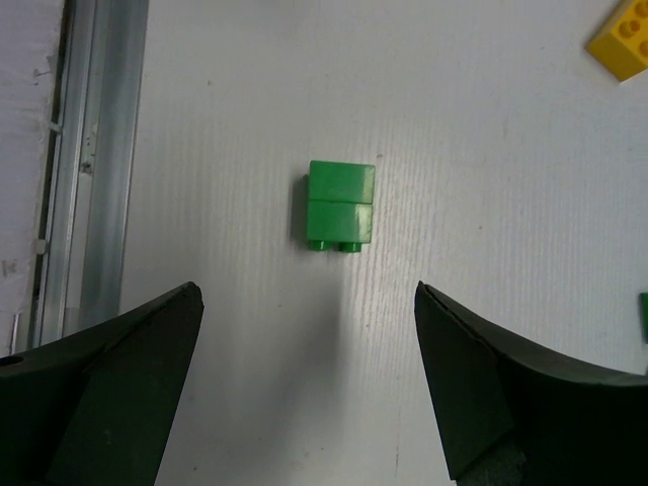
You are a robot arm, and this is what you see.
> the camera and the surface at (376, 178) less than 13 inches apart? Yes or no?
yes
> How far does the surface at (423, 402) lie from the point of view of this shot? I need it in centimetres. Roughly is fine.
around 22 centimetres
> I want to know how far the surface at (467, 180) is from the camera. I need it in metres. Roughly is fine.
around 0.23 metres
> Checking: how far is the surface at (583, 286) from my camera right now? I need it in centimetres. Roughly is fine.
around 24 centimetres
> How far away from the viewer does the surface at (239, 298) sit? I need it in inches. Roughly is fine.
around 8 inches
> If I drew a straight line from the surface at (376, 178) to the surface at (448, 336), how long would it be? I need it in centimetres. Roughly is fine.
around 13 centimetres
